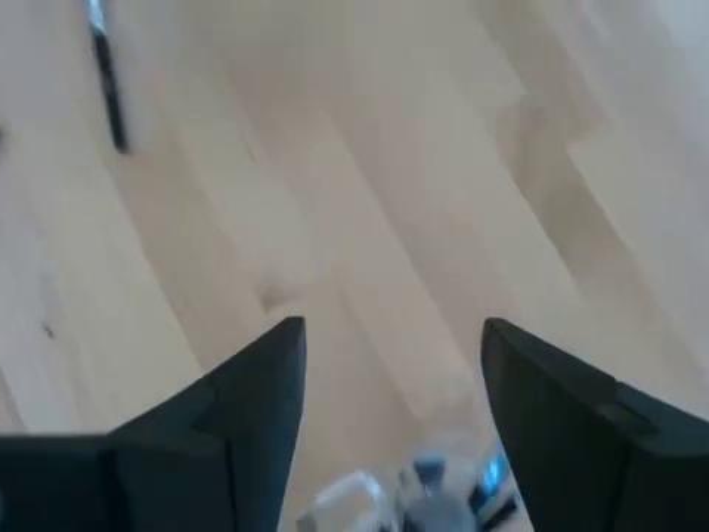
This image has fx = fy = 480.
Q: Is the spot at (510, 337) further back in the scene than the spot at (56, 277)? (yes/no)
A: No.
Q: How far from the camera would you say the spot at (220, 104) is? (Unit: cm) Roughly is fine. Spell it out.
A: Thirty-one centimetres.
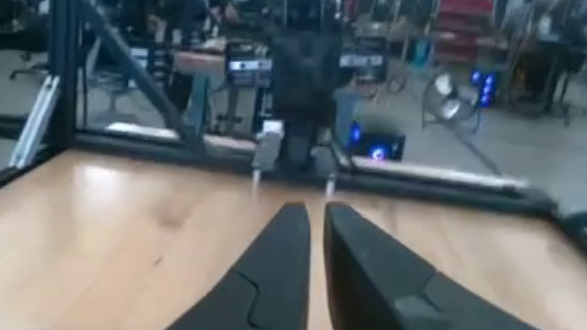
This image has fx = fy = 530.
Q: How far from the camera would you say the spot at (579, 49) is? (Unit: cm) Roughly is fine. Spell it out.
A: Four hundred twenty-seven centimetres.
